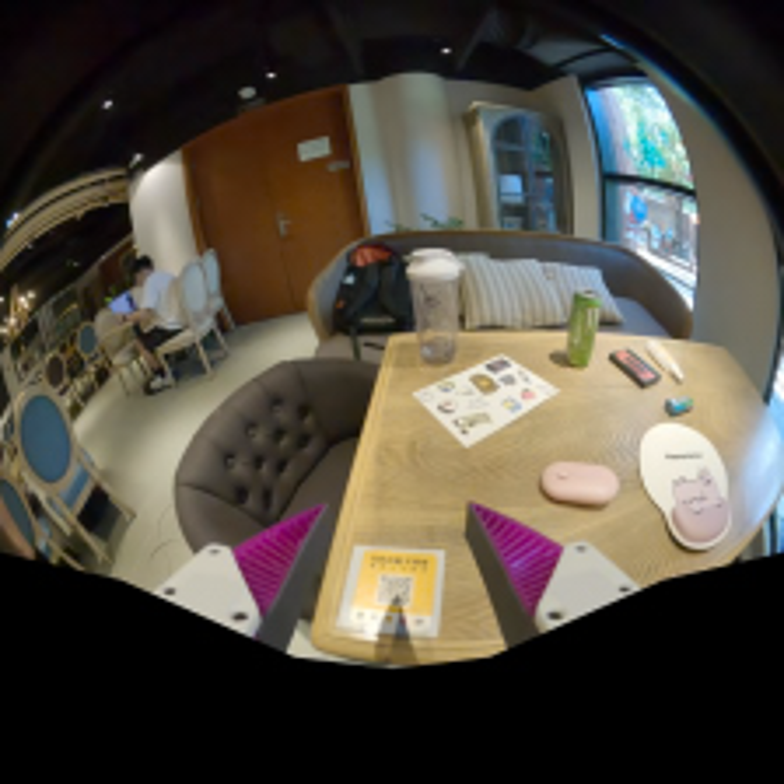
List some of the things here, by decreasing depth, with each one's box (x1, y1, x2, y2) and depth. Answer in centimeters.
1. black backpack: [332, 242, 413, 357], 129.0 cm
2. striped pillow: [542, 262, 623, 326], 121.7 cm
3. striped pillow: [462, 256, 567, 329], 120.0 cm
4. brown tufted armchair: [175, 360, 378, 550], 70.4 cm
5. white sticker sheet: [413, 354, 560, 448], 48.7 cm
6. clear plastic tumbler: [406, 252, 462, 364], 48.3 cm
7. green can: [567, 290, 602, 368], 45.6 cm
8. pink oval case: [542, 462, 620, 508], 32.3 cm
9. yellow QR code card: [336, 546, 444, 637], 27.1 cm

